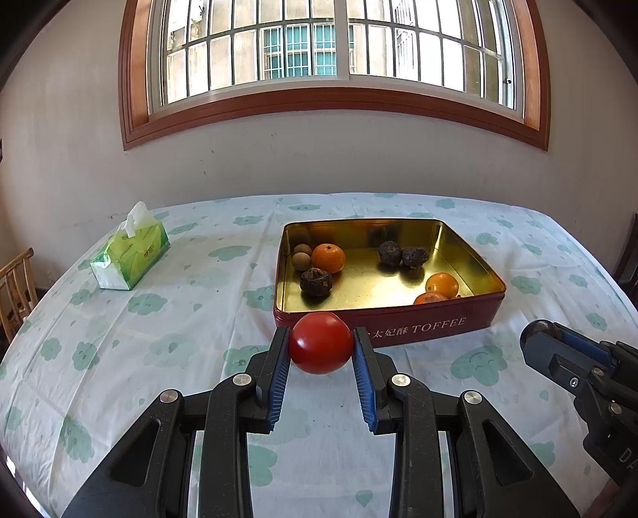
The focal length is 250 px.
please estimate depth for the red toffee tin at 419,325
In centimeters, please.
It's roughly 20.7 cm from the lens.
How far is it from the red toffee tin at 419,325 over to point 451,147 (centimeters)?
Roughly 66.5 cm in a straight line.
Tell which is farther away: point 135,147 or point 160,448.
Point 135,147 sits farther back.
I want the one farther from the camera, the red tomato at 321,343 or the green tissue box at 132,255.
The farther one is the green tissue box.
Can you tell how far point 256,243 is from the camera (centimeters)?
I'd say 39.7 cm.
